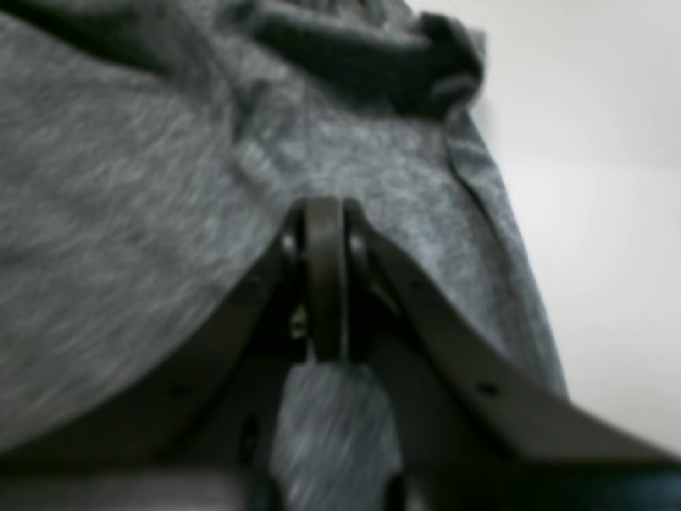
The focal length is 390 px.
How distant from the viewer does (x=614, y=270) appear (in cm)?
16.6

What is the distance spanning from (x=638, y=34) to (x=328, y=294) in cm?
21.1

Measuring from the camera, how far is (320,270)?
95mm

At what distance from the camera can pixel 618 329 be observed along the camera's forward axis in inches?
6.39

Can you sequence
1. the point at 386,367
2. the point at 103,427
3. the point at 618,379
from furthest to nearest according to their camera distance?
the point at 618,379
the point at 386,367
the point at 103,427

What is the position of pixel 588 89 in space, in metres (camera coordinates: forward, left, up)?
(0.180, -0.115, 0.077)

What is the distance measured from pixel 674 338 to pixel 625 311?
0.024 meters

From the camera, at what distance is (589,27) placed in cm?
18.7

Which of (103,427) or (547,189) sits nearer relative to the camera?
(103,427)

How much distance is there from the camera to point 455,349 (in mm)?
66

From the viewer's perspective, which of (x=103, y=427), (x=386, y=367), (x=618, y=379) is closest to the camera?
(x=103, y=427)

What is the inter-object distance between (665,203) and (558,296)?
0.229ft

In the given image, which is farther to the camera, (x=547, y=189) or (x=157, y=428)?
(x=547, y=189)

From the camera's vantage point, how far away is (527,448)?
1.85 inches

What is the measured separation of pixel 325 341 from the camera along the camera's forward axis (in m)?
0.099

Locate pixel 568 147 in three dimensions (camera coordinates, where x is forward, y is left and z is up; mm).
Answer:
(174, -102, 48)

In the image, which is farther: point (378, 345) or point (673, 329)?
point (673, 329)

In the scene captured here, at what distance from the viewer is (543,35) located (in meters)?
0.183

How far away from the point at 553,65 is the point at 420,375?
0.582 feet

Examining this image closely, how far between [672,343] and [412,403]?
6.07 inches

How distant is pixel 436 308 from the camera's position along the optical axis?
76 millimetres

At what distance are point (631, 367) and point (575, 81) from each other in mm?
129

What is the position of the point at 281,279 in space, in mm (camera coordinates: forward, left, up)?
(86, 13, -5)
